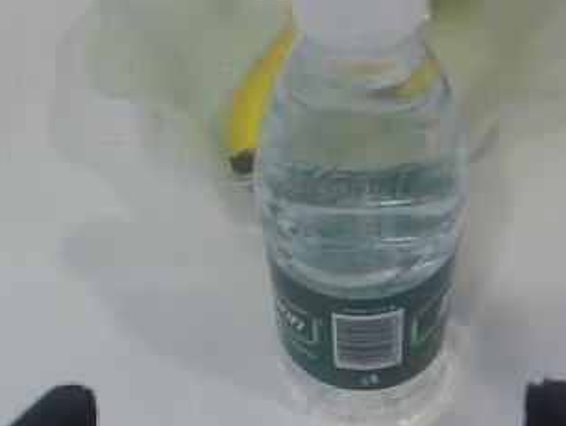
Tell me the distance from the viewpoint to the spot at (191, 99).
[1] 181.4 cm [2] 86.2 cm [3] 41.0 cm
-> [3]
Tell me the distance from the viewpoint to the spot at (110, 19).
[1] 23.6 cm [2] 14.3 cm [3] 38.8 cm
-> [3]
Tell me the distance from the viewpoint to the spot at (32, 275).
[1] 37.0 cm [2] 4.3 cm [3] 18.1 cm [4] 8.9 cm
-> [1]
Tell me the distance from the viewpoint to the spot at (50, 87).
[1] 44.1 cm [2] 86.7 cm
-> [1]
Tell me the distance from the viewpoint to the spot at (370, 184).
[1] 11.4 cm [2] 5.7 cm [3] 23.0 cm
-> [3]
